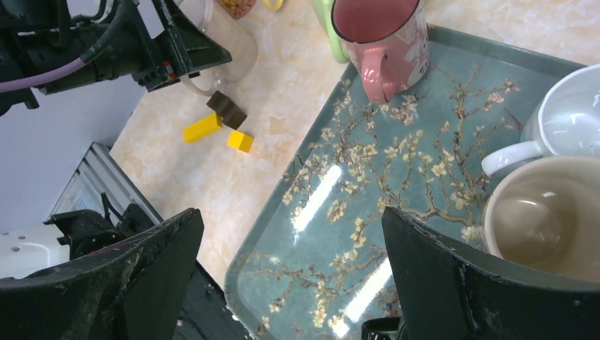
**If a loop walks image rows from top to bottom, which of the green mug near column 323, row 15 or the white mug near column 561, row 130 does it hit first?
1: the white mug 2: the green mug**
2

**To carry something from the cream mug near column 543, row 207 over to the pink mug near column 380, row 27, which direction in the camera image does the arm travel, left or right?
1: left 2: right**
1

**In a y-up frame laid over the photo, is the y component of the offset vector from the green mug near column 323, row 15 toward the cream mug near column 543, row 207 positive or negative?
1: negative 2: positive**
1

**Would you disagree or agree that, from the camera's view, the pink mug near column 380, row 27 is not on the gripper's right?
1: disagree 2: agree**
1

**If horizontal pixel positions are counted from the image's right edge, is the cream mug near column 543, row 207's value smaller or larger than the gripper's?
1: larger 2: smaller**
2

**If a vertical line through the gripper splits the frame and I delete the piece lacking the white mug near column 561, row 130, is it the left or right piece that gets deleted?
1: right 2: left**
2

